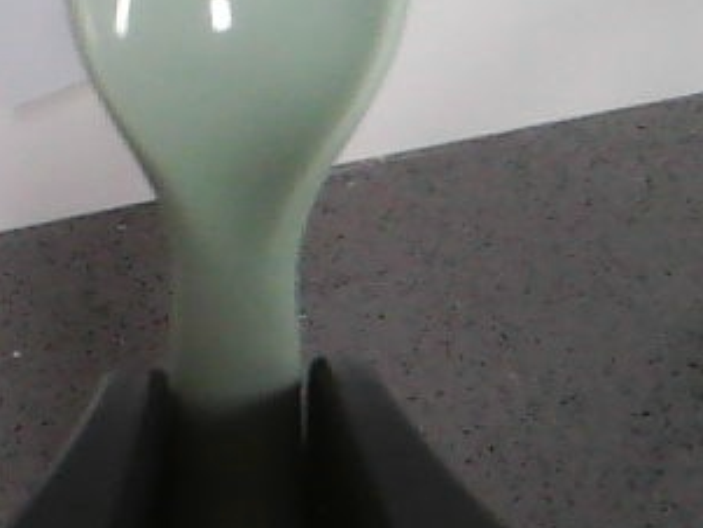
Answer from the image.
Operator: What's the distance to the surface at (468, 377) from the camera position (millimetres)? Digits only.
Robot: 513
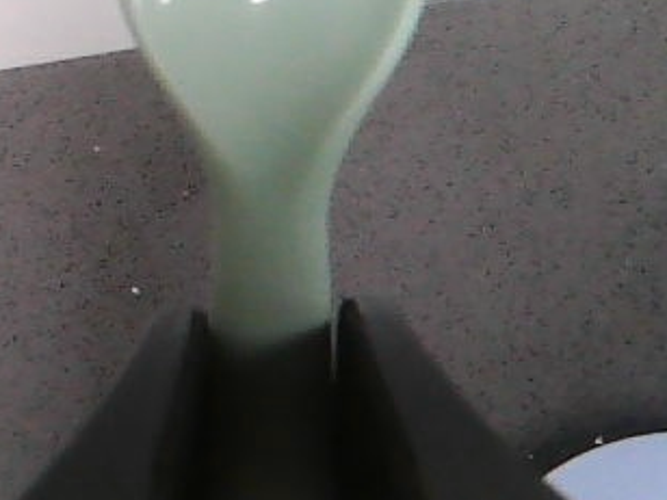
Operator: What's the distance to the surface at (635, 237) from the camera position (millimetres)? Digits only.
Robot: 538
